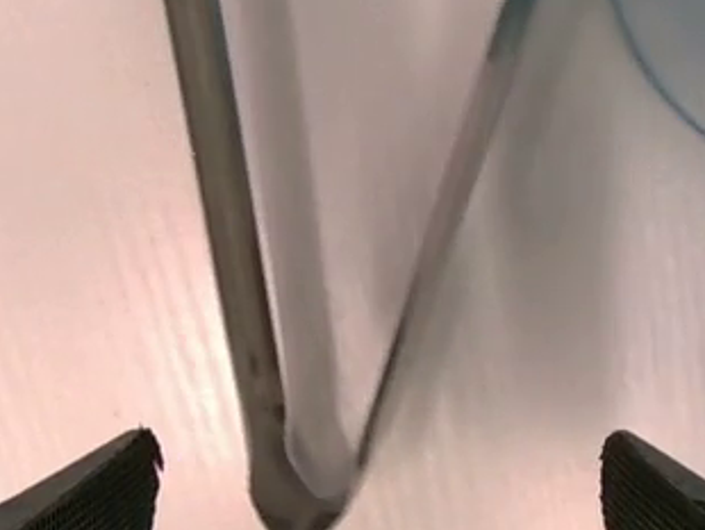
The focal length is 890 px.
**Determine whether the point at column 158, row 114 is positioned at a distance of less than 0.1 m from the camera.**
no

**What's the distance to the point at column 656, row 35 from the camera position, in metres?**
0.166 m

